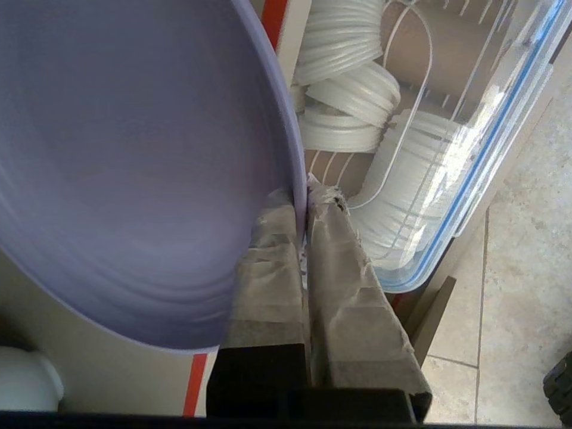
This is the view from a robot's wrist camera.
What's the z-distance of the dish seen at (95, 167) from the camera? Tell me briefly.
21.1 centimetres.

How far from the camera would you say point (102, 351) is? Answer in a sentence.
It's about 30.7 centimetres away.

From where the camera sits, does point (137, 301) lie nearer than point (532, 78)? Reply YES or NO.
YES.

